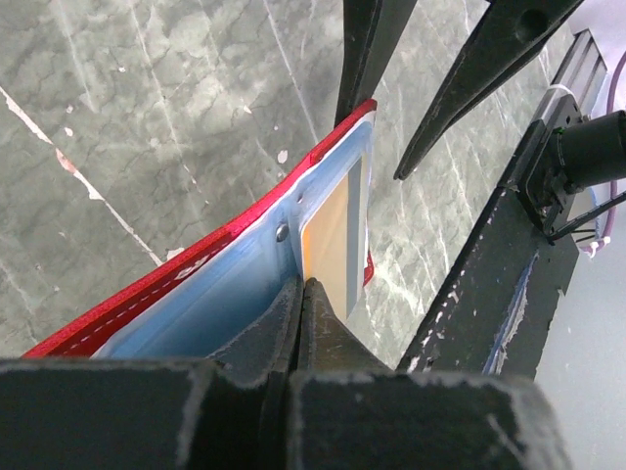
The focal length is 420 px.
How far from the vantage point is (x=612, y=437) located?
40.1 cm

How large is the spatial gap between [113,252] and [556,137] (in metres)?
0.407

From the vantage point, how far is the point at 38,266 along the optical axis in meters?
0.148

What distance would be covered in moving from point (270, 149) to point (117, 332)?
0.140 meters

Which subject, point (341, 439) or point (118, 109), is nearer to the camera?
point (341, 439)

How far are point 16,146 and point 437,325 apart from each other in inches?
9.40

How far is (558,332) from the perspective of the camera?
36.6 centimetres

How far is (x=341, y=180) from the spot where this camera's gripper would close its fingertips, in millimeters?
40

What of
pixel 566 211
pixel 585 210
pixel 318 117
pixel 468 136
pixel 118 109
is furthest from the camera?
pixel 585 210

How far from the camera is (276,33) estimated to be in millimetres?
232

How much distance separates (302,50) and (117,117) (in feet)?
0.381

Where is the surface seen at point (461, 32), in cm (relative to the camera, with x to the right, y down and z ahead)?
(12.8, -17.4, 35.8)

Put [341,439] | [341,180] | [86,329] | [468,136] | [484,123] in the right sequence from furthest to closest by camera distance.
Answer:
[484,123]
[468,136]
[341,180]
[86,329]
[341,439]

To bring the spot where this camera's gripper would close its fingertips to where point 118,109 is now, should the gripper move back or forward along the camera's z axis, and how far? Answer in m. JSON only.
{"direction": "forward", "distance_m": 0.025}

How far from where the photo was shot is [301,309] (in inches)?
4.40

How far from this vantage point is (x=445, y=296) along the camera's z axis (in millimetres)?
284

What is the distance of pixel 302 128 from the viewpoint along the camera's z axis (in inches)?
9.13

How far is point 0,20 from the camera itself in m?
0.155

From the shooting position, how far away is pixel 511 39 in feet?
0.400

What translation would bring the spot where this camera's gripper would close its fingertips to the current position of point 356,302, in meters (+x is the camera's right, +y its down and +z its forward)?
(0.024, 0.015, 0.063)

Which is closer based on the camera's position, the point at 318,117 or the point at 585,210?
the point at 318,117

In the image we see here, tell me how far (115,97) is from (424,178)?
0.196m

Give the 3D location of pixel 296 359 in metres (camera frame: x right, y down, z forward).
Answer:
(-0.003, 0.024, 0.082)

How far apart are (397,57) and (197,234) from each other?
20.0cm

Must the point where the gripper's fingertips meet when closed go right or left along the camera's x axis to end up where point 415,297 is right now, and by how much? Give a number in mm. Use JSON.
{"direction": "right", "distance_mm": 66}

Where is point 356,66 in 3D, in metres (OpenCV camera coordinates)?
(0.016, -0.061, 0.153)

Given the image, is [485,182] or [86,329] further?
[485,182]
